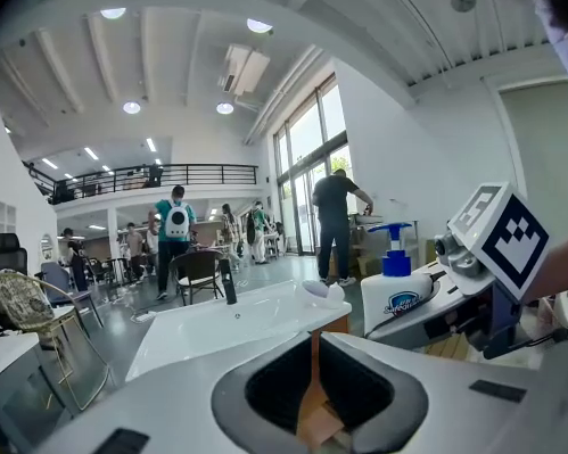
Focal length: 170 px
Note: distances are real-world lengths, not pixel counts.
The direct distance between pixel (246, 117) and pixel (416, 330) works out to 779 centimetres.
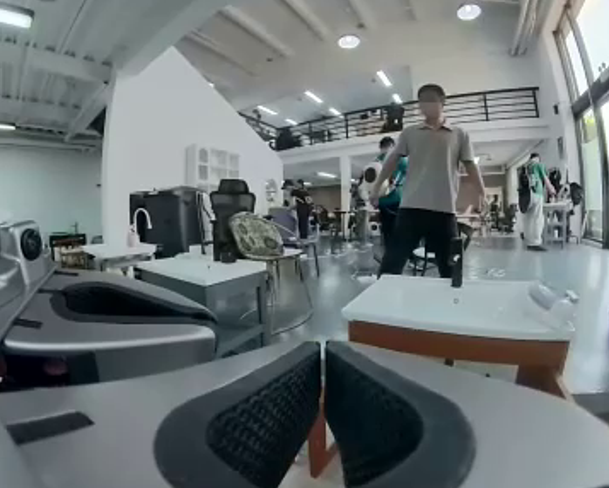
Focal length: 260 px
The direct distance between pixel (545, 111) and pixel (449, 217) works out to 550 centimetres.
